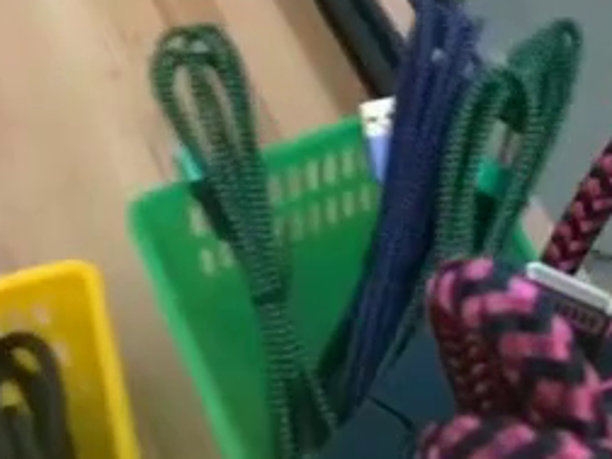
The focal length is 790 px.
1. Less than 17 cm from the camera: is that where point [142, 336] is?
no
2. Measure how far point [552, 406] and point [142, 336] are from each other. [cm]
24.4 cm
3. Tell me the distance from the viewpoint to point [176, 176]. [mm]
325 mm
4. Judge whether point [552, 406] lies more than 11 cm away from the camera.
no
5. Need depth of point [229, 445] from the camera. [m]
0.223 m
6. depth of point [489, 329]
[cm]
7.1 cm
